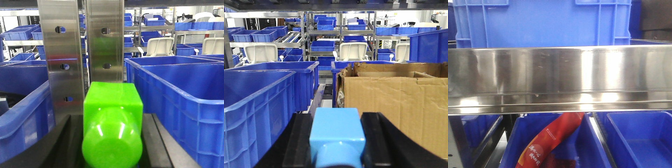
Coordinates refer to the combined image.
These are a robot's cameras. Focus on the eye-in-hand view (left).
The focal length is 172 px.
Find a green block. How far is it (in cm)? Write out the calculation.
Pixel: (114, 101)
Endpoints: (83, 124), (141, 125)
Size in pixels = sqrt((141 - 83)^2 + (125 - 124)^2) = 58 px
Real size: about 3.1 cm
Distance from the camera = focal length * real size / size in pixels = 172 * 3.1 / 58 = 9.2 cm
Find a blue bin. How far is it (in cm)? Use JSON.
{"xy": [182, 96], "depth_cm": 27.8}
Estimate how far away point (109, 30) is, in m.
0.233
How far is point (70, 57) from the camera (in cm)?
23.6
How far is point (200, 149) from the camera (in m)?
0.251
